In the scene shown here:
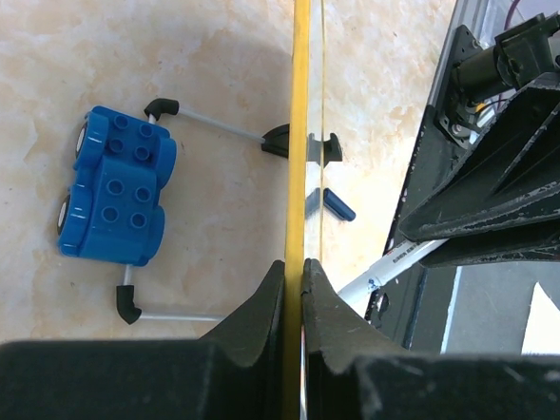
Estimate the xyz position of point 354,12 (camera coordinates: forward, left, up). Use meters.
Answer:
(0.463, -0.084, 0.223)

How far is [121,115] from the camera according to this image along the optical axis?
0.26 metres

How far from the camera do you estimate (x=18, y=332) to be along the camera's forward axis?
0.763ft

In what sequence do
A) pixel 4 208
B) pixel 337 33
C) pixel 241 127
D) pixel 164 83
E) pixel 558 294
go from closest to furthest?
1. pixel 4 208
2. pixel 164 83
3. pixel 241 127
4. pixel 337 33
5. pixel 558 294

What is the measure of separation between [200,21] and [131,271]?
20.7 centimetres

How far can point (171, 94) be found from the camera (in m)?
0.31

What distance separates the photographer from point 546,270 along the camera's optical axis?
647 mm

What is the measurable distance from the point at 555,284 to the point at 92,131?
72.3 centimetres

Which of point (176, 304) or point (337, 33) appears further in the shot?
point (337, 33)

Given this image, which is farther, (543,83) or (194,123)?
(194,123)

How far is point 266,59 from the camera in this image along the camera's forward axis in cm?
37.3

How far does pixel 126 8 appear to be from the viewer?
0.30 meters

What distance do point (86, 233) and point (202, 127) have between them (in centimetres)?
12.9

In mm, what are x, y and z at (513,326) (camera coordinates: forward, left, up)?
(556, -327, -163)

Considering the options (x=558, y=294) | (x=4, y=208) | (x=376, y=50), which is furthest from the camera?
(x=558, y=294)

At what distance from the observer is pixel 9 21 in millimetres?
255

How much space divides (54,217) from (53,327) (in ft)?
0.21

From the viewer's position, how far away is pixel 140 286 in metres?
0.28

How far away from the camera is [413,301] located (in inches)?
17.27

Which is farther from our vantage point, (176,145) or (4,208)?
(176,145)

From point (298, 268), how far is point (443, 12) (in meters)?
0.60

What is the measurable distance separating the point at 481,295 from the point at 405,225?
0.42 meters

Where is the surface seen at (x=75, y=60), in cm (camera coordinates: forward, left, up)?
(27.5, 13.4, 9.8)
